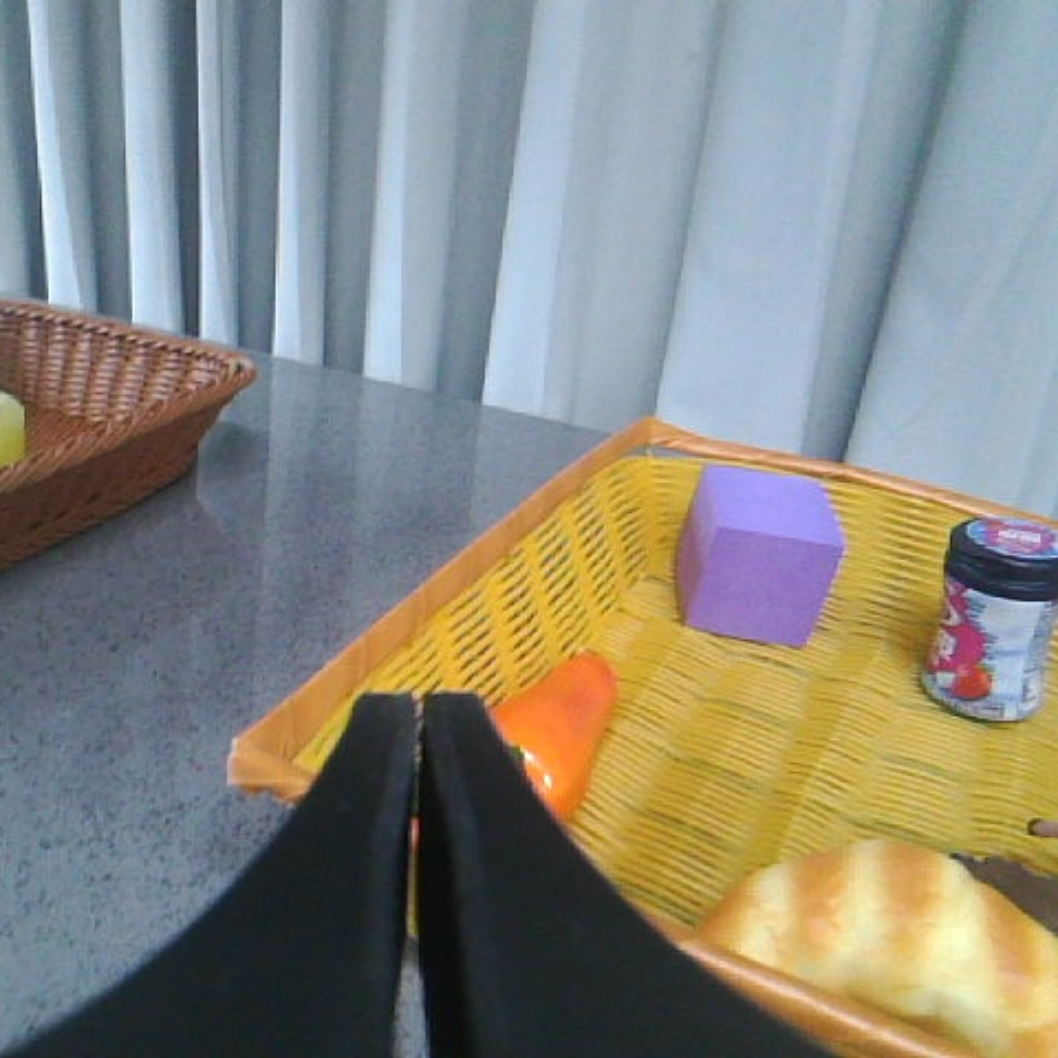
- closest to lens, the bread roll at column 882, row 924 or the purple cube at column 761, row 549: The bread roll
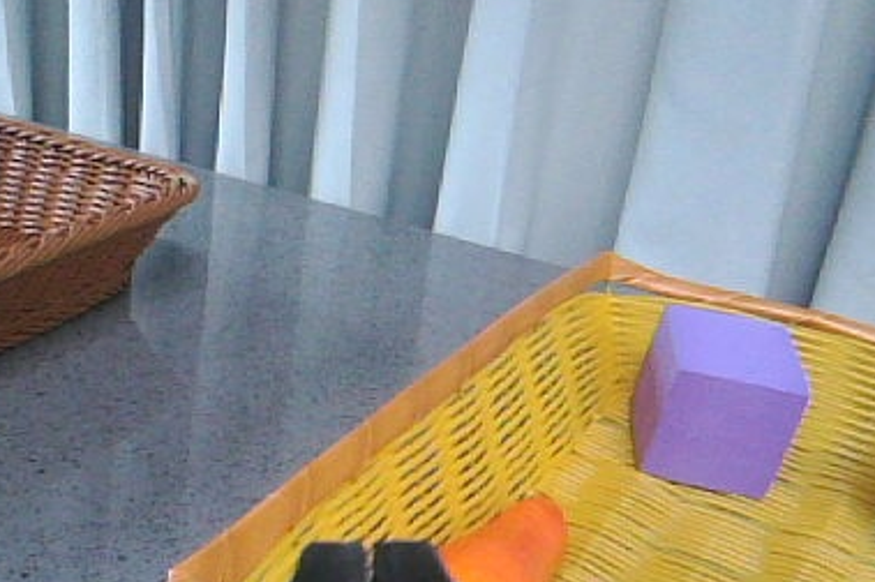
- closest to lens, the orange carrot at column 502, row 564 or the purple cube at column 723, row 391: The orange carrot
